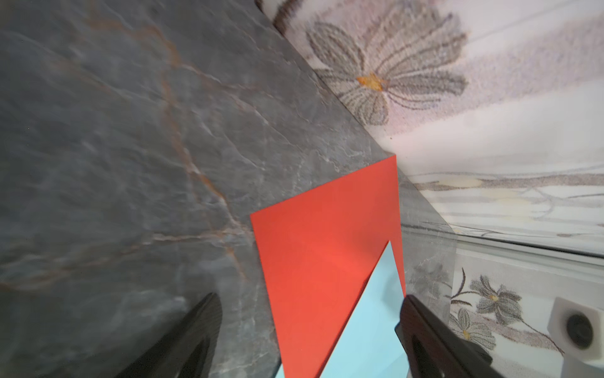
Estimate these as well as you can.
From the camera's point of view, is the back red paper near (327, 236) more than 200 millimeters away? no
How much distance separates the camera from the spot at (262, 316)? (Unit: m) 0.113 meters
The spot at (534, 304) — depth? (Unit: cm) 46.7 centimeters
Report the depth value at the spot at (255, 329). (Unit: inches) 4.4 inches
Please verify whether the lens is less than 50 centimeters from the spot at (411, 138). yes
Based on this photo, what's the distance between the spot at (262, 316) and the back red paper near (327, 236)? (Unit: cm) 6.3 centimeters
